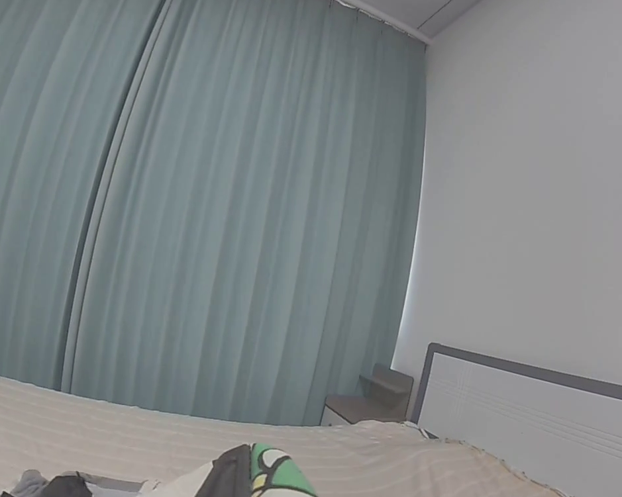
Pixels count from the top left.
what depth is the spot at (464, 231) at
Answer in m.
Roughly 1.733 meters from the viewpoint.

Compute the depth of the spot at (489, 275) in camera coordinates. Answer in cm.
Maybe 152.6 centimeters.

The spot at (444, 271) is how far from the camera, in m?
That's 1.806 meters.

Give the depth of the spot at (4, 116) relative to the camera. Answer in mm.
Its depth is about 1197 millimeters.

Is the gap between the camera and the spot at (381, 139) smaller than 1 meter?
no

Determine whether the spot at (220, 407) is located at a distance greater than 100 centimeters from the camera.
yes

